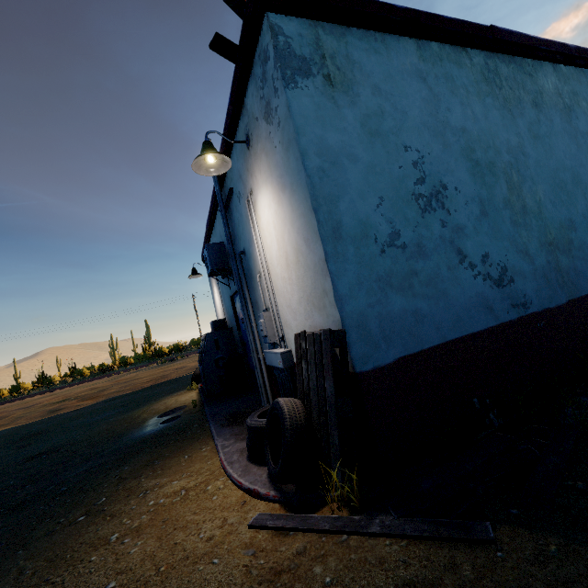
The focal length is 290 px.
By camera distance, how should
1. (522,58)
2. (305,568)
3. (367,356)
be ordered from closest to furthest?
(305,568) → (367,356) → (522,58)

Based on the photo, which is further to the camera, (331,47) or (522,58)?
(522,58)

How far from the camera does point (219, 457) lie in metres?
3.47

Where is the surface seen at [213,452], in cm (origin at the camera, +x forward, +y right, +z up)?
(372, -102, -201)

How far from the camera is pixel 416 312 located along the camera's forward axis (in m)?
2.60

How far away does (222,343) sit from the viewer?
7242mm

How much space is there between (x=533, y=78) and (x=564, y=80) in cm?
74

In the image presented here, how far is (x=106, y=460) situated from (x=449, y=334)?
5.36 meters

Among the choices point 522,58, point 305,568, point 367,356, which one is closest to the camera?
point 305,568

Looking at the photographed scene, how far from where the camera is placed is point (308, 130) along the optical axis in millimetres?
2512

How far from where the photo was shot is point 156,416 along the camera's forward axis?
700 centimetres

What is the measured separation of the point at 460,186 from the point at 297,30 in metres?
2.15

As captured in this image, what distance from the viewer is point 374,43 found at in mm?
2957

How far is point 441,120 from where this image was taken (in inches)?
123

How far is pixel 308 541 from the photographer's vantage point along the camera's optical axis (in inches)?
73.5

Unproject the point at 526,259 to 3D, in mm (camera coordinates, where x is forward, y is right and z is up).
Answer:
(3238, 2565, 379)

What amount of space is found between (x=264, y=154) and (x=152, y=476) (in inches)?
157

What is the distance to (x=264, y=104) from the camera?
9.71ft

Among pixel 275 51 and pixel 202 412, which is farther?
pixel 202 412

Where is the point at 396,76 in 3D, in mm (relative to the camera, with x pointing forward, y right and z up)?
(2990, 1042, 2210)

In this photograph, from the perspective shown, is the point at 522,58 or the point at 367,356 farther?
the point at 522,58

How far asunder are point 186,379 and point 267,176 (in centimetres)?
1236

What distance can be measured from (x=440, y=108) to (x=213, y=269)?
14.8 feet
